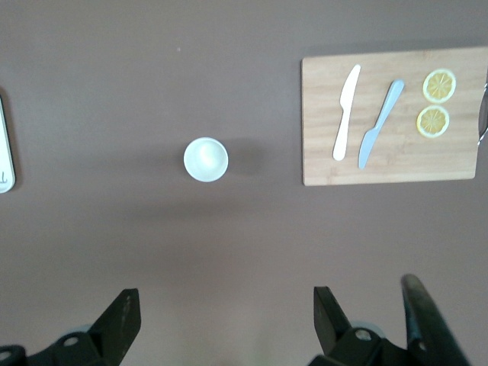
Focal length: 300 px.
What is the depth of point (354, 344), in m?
0.099
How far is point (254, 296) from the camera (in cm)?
64.5
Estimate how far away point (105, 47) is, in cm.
55.4
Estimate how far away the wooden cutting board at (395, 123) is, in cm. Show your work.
Real size ~ 23.8 cm
Opposite edges: (392, 53), (398, 181)
Apparent size = sqrt((398 - 392)**2 + (181 - 53)**2) = 128 px
Distance from the camera = focal length * real size / apparent size = 300 * 23.8 / 128 = 55.8 cm
